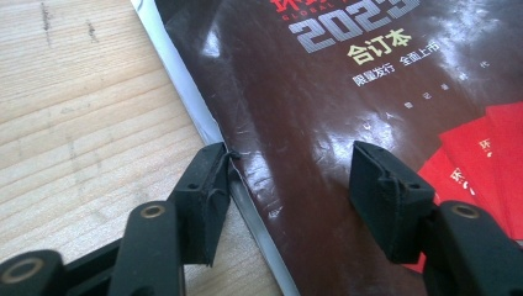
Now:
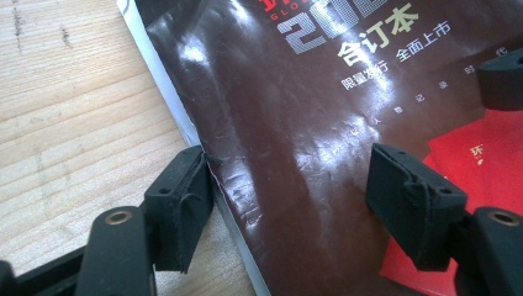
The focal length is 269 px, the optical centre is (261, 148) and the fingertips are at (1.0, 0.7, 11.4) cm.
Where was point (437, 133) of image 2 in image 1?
[446, 128]
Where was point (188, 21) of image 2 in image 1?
[204, 17]
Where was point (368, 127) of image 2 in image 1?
[380, 121]
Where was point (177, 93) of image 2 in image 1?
[197, 88]
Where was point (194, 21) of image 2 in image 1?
[210, 17]
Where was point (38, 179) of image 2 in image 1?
[72, 166]
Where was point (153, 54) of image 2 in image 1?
[171, 50]
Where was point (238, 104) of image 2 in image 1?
[256, 100]
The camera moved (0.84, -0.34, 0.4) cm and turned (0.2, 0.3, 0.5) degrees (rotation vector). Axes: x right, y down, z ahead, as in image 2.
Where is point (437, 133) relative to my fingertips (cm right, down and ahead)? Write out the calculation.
In image 1: (446, 128)
Lens distortion: small
With the camera's turn undone = (446, 128) rotated by (-0.2, -0.3, -0.5) degrees = (444, 127)
Disparity in x = 444 - 437 = 7 px, too small to triangulate
Depth by eye ≈ 11.2 cm
Right of the camera = (x - centre x) * depth / focal length = (437 - 261) * 11.2 / 269 = 7.3 cm
Down from the camera = (y - centre y) * depth / focal length = (133 - 148) * 11.2 / 269 = -0.6 cm
Offset = (right, down, depth) - fingertips = (7.3, -0.6, 11.2) - (1.0, 0.7, 11.4) = (6.3, -1.3, -0.2) cm
If I closed now, would that point be between the fingertips? no
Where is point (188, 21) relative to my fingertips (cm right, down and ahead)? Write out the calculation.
In image 1: (204, 17)
Lens distortion: small, but the point shifts too little to triangulate reliably
Depth by eye ≈ 13.5 cm
Right of the camera = (x - centre x) * depth / focal length = (188 - 261) * 13.5 / 269 = -3.7 cm
Down from the camera = (y - centre y) * depth / focal length = (21 - 148) * 13.5 / 269 = -6.4 cm
Offset = (right, down, depth) - fingertips = (-3.7, -6.4, 13.5) - (1.0, 0.7, 11.4) = (-4.7, -7.1, 2.1) cm
If I closed now, would that point be between the fingertips? no
